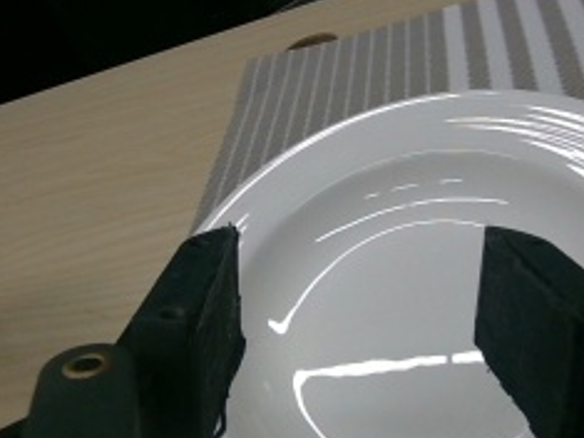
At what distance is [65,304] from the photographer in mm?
319

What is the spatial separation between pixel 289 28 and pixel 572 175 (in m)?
0.306

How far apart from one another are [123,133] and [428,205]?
28.8cm

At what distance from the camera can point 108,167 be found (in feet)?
1.357

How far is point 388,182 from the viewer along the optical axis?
0.805ft

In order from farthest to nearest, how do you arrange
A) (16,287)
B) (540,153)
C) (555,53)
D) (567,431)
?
1. (16,287)
2. (555,53)
3. (540,153)
4. (567,431)

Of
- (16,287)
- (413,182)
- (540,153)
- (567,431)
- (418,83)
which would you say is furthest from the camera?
(16,287)

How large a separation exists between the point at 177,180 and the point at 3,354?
0.475 ft

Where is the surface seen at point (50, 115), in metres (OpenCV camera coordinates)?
(-0.233, -0.100, 0.535)

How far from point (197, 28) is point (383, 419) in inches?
72.67

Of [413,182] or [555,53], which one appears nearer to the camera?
[413,182]

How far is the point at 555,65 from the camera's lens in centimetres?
28.5

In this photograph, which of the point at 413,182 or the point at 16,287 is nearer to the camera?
the point at 413,182

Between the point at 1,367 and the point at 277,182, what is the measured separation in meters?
0.190

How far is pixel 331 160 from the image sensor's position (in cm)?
25.6

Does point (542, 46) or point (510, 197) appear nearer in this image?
point (510, 197)

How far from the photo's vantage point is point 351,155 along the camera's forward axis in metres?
0.253

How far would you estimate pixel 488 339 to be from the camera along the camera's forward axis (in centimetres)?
9.3

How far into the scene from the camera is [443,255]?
23.0cm

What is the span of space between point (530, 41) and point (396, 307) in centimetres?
18.9

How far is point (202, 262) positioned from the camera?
0.087 meters

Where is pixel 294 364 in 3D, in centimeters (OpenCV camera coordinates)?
(0.1, 6.0, 22.1)

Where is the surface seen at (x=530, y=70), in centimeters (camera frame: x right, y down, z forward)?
(13.0, -8.1, 29.0)
